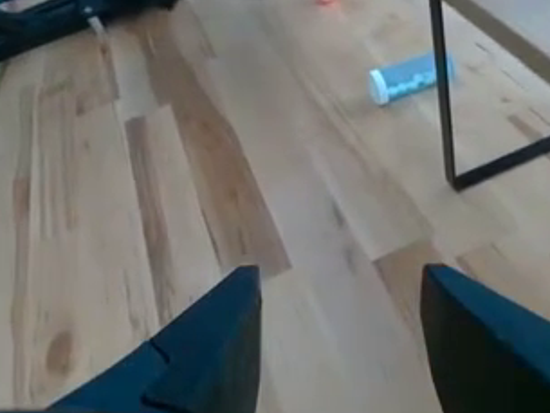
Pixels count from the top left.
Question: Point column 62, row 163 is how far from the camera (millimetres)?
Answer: ~508 mm

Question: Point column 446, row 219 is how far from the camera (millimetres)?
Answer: ~361 mm

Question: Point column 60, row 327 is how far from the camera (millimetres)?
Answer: ~382 mm

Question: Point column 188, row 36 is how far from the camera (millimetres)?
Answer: ~605 mm

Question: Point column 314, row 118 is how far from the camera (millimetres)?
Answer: ~460 mm

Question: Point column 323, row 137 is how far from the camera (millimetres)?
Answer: ~442 mm

